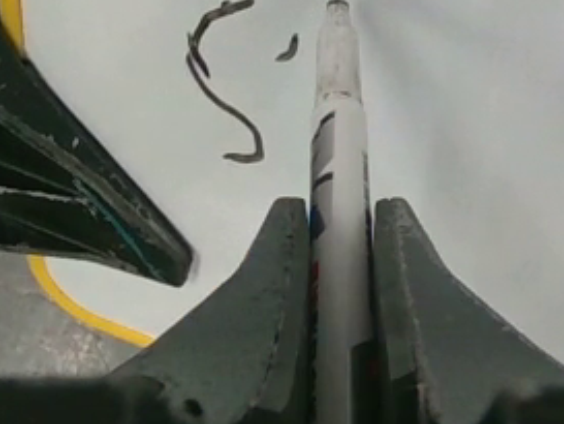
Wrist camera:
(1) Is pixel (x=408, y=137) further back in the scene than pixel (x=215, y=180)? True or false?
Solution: False.
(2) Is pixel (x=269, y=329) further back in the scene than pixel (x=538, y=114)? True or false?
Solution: False.
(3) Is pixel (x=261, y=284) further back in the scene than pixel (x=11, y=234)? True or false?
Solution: False.
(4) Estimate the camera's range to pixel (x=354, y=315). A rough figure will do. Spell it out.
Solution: Twelve centimetres.
